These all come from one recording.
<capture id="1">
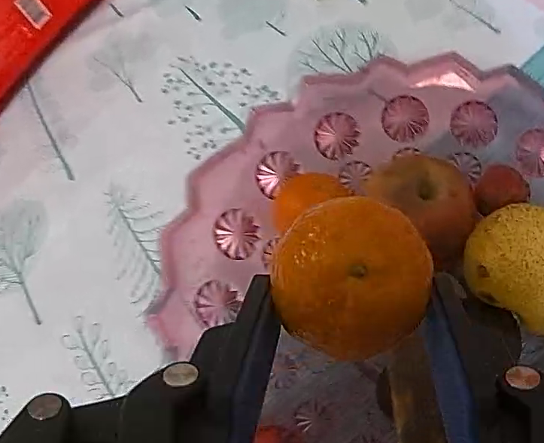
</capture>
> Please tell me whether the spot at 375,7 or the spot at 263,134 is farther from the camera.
The spot at 375,7
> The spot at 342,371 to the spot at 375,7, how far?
Approximately 30.3 cm
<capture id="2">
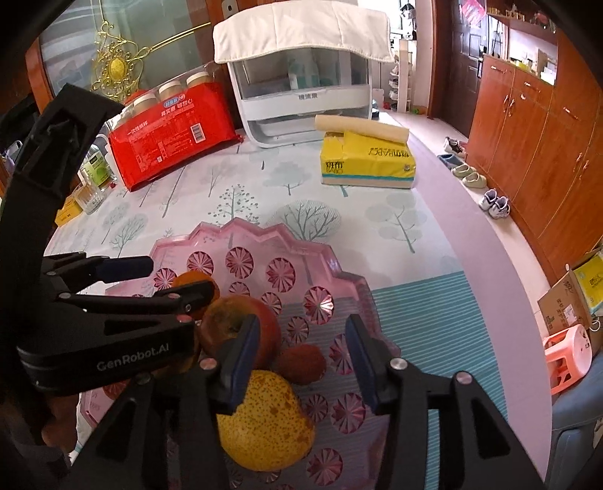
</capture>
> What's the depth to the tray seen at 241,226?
Approximately 20.2 cm
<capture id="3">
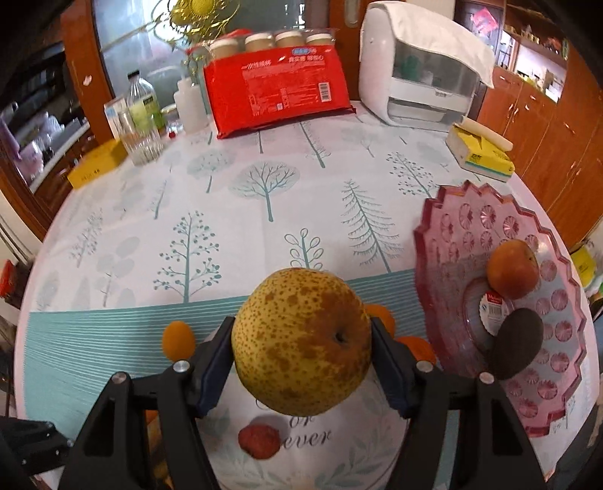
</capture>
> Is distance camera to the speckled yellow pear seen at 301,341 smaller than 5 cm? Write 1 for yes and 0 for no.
0
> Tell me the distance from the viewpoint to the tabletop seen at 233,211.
Approximately 27.4 cm
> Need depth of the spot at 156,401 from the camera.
Approximately 5.3 cm
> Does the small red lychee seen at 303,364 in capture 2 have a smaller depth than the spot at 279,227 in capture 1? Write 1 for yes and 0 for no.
1
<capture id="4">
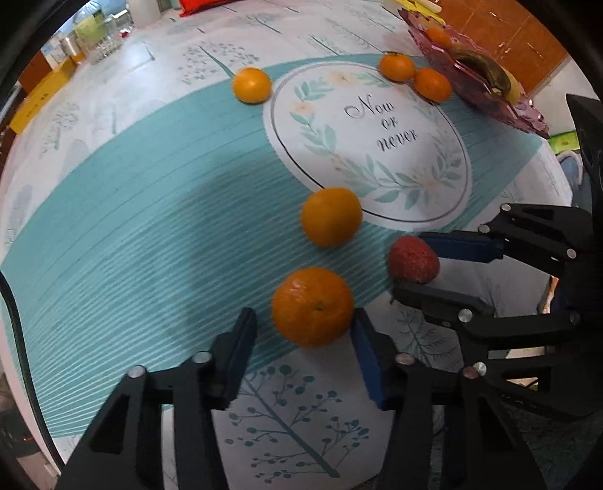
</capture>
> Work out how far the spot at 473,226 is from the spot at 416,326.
Approximately 10.6 cm
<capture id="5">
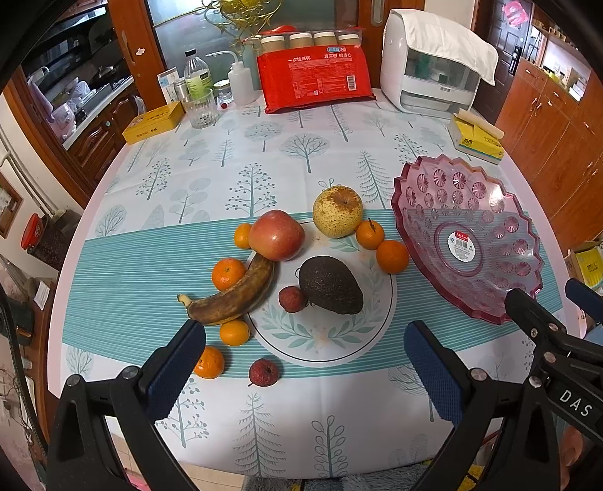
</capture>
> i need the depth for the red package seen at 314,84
Approximately 47.7 cm
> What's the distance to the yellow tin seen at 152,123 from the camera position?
Approximately 51.0 cm
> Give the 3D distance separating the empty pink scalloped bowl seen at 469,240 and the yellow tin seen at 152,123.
Approximately 79.6 cm
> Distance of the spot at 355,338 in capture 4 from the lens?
Approximately 10.5 cm
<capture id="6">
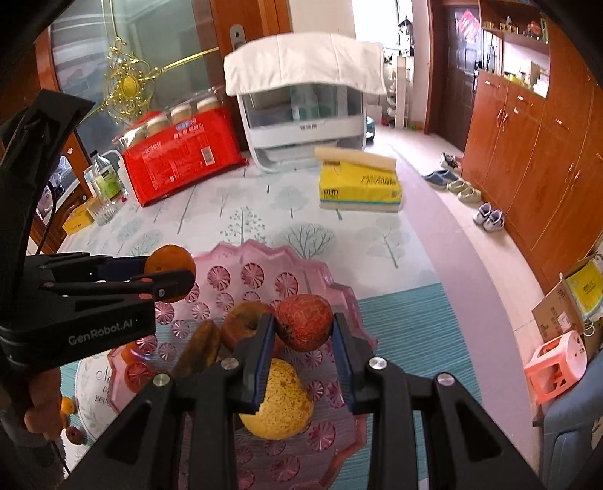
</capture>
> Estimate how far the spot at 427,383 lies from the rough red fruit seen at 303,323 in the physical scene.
Approximately 6.2 cm
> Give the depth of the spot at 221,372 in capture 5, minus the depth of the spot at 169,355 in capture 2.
16.5 cm
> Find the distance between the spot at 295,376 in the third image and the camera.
Approximately 7.4 cm
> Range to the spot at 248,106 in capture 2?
Approximately 33.2 cm
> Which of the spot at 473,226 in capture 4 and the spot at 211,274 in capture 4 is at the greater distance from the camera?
The spot at 473,226 in capture 4
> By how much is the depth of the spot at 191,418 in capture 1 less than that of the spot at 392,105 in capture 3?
28.9 cm
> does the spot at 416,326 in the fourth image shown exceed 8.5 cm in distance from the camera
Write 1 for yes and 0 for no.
1
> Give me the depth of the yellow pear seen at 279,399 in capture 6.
Approximately 14.2 cm
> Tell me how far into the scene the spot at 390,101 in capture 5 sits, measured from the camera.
Approximately 55.7 cm
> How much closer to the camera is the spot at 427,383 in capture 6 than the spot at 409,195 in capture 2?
23.2 cm
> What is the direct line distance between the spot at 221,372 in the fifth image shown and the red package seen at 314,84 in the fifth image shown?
Approximately 60.1 cm
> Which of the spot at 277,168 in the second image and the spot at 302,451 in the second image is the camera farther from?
The spot at 277,168 in the second image
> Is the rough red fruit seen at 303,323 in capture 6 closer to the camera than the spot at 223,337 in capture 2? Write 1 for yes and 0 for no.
1
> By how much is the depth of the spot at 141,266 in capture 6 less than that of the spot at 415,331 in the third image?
3.5 cm
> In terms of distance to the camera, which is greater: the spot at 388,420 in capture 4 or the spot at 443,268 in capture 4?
The spot at 443,268 in capture 4
